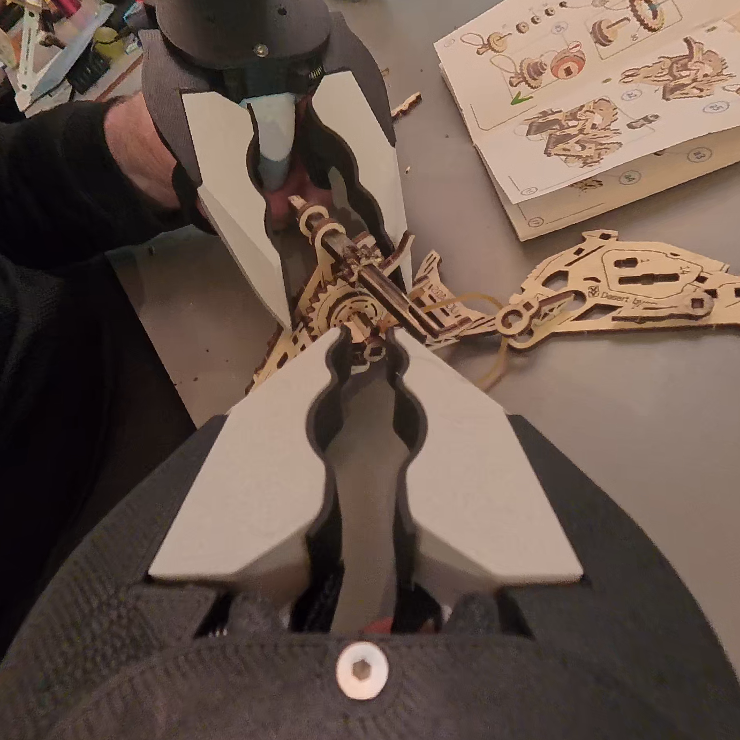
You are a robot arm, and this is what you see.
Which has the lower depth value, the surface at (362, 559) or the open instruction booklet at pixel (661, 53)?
the surface at (362, 559)
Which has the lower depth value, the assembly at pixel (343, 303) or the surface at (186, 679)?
the surface at (186, 679)
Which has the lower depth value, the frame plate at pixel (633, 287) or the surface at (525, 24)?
the frame plate at pixel (633, 287)
